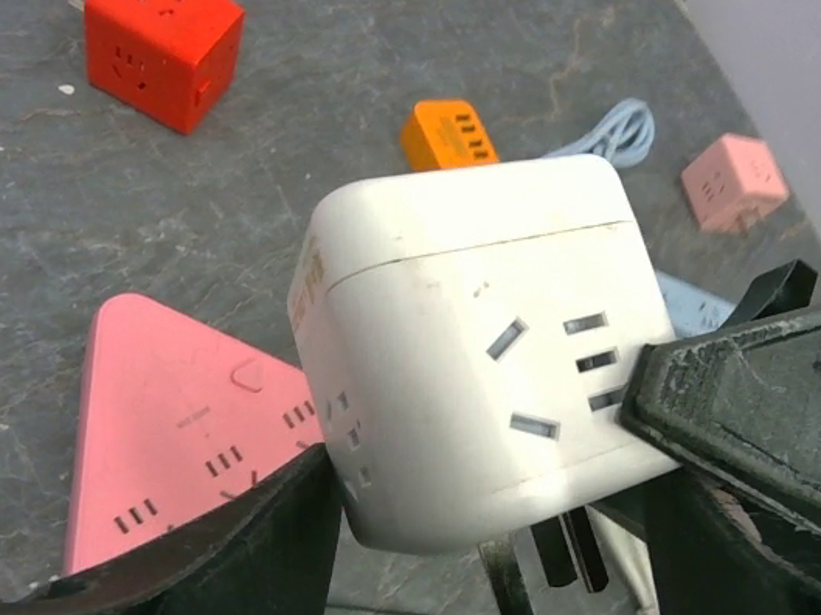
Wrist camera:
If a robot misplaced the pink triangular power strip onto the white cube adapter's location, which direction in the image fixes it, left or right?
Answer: Left
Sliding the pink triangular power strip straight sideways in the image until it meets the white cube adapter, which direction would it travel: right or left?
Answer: Right
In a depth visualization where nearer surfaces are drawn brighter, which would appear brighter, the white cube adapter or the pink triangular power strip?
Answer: The white cube adapter
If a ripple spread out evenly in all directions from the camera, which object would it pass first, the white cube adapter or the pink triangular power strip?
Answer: The white cube adapter
